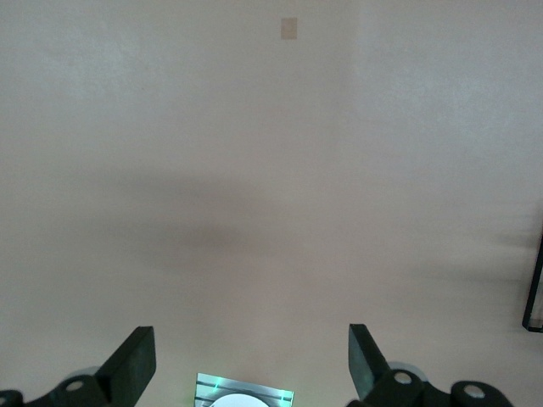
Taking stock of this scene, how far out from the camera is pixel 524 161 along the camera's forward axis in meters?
0.496

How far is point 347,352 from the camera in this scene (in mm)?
601

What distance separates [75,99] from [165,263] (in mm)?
321

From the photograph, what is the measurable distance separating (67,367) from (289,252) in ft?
1.770

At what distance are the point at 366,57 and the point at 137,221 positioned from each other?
1.543ft

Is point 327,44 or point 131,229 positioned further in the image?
point 131,229

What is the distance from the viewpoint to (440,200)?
0.523 meters

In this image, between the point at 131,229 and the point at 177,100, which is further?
the point at 131,229

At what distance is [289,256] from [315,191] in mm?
123

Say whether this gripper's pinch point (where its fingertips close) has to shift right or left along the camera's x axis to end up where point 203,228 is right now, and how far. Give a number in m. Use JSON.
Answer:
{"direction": "left", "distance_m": 0.115}

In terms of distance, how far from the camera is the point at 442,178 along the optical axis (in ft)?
1.691

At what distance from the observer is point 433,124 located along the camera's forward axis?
19.65 inches

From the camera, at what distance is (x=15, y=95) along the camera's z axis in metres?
0.565

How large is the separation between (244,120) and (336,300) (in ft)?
1.138

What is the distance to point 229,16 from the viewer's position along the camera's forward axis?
49.8cm

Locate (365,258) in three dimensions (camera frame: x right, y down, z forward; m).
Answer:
(0.155, 0.087, 0.559)

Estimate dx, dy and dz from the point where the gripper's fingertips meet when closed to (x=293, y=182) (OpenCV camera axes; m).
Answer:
(0.043, -0.103, 0.380)

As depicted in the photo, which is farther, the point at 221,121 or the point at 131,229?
the point at 131,229

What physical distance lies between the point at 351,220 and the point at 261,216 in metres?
0.151

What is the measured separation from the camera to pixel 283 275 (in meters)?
0.582

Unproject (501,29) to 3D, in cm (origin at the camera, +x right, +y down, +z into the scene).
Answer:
(32.0, -25.1, 46.1)

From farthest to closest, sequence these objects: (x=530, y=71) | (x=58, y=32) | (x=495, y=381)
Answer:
(x=495, y=381) > (x=58, y=32) > (x=530, y=71)

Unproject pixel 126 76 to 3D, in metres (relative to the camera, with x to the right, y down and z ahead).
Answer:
(-0.242, -0.214, 0.536)

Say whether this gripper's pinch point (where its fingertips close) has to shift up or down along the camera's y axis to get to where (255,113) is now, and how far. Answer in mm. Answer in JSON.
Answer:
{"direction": "up", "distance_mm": 213}

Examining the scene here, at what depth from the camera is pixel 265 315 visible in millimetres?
603

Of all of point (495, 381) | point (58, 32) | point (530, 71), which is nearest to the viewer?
point (530, 71)

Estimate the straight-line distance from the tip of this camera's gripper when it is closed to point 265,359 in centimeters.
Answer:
51.2
